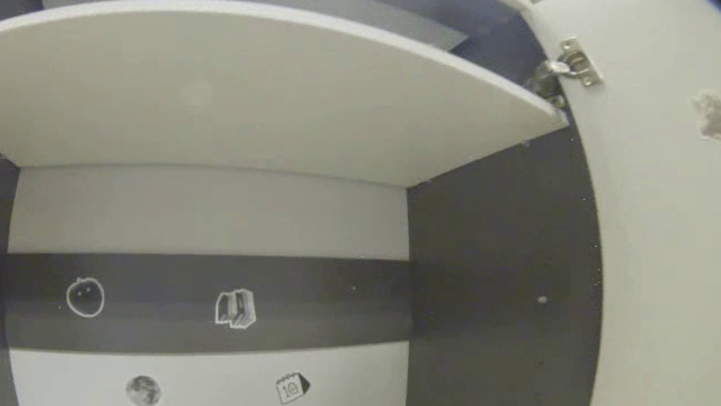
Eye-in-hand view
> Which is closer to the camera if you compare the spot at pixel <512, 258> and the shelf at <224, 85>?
The shelf at <224, 85>
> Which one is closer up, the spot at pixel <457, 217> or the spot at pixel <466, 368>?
The spot at pixel <466, 368>
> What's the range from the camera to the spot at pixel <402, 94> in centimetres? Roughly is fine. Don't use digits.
Twenty-seven centimetres
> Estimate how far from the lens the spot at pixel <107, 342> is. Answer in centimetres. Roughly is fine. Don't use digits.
Twenty-seven centimetres
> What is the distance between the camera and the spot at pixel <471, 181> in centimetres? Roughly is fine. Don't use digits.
Thirty-nine centimetres
